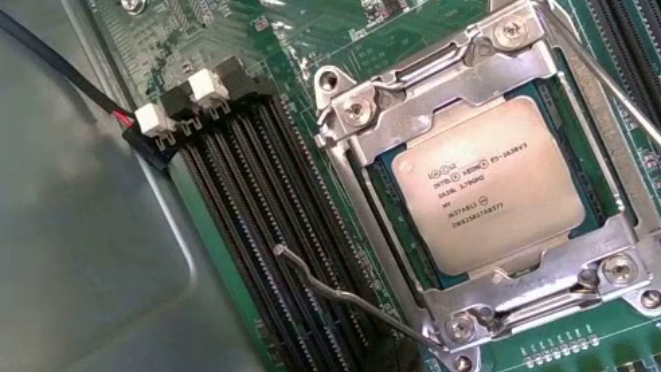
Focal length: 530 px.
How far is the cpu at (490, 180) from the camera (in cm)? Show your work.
Physical size ≈ 4.3 cm
Endpoints: (411, 215), (559, 150)
Size in pixels = sqrt((559 - 411)^2 + (215 - 150)^2) = 162 px
Depth = focal length * physical size / size in pixels = 530 * 4.3 / 162 = 14.1 cm
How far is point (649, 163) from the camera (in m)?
0.139
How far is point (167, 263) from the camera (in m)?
0.161
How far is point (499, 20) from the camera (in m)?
0.138
